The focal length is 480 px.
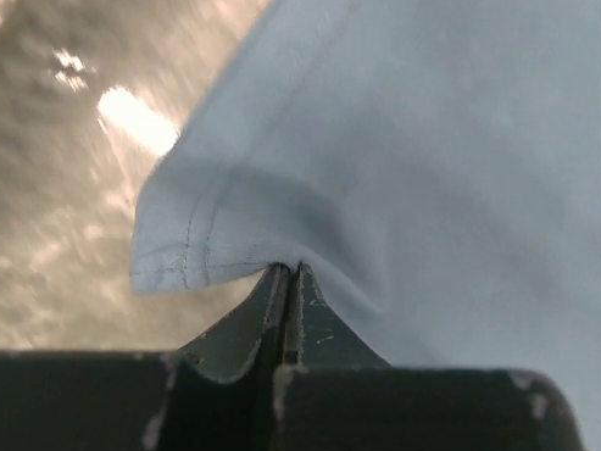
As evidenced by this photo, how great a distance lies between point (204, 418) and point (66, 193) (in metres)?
0.17

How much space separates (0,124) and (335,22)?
12.9 cm

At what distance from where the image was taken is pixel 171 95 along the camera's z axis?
0.18 metres

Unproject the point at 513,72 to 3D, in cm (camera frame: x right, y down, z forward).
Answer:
(7.2, -5.2, 15.7)

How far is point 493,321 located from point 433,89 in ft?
0.32

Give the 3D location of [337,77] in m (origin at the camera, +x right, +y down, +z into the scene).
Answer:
(0.012, -0.050, 0.159)

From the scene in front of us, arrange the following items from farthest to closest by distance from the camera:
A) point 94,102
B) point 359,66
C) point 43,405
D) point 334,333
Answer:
point 94,102
point 359,66
point 334,333
point 43,405

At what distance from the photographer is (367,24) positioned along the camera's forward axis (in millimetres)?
156

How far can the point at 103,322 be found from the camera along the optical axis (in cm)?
20.9

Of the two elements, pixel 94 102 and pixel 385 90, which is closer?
pixel 385 90

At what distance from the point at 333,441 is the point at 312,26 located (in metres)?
0.15

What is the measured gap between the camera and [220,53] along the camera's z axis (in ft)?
0.57

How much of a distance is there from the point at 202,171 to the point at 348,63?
0.215 feet

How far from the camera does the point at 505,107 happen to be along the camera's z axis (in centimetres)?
16.1

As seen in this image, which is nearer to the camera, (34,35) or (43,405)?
(43,405)

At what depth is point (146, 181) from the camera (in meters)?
0.19

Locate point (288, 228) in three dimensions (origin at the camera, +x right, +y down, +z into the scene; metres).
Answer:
(-0.004, 0.001, 0.174)

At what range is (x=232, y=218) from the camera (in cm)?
17.7

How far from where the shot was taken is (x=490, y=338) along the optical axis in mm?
197

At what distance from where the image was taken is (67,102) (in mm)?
178

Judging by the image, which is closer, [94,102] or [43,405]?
[43,405]

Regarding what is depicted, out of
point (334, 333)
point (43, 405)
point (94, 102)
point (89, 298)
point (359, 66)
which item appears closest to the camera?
point (43, 405)

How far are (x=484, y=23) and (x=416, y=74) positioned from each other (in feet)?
0.09
